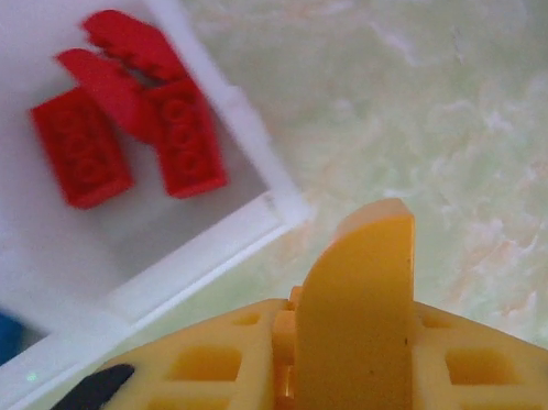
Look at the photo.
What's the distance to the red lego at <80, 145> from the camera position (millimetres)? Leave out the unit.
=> 246
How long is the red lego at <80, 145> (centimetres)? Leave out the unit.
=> 6.7
